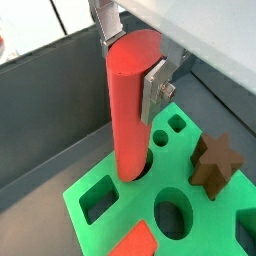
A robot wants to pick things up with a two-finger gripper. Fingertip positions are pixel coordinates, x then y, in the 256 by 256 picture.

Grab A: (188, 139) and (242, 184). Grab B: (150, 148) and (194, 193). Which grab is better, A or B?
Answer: A

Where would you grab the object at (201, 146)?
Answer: [[187, 144], [236, 191]]

